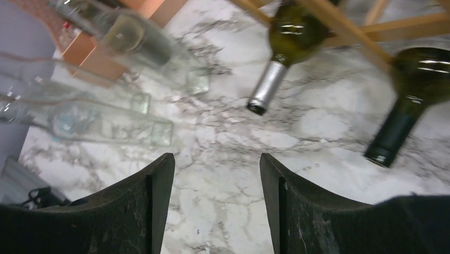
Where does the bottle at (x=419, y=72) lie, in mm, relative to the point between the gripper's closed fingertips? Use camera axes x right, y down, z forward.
(195, -74, 75)
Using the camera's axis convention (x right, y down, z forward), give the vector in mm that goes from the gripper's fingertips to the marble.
(141, -17, 197)
